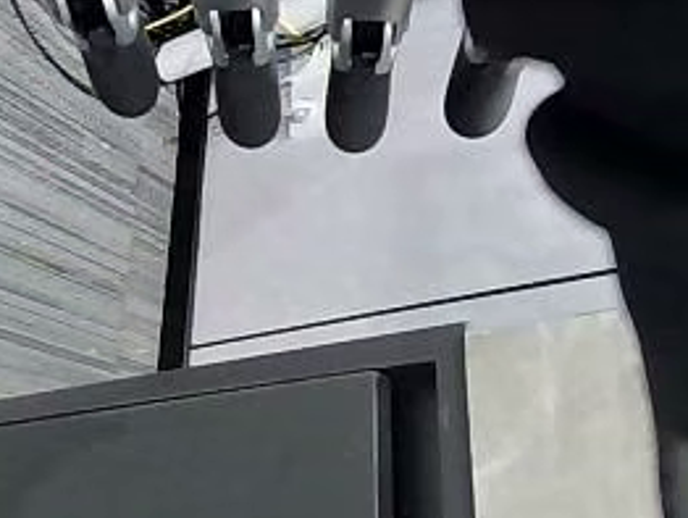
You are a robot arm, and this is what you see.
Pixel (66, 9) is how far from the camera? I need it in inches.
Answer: 5.5 in
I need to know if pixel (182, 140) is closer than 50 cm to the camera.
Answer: no
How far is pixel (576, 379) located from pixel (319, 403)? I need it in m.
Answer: 0.123 m
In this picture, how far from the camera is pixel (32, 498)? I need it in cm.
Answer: 47.1 cm
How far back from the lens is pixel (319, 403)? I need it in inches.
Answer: 15.7 in
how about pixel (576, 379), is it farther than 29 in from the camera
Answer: no
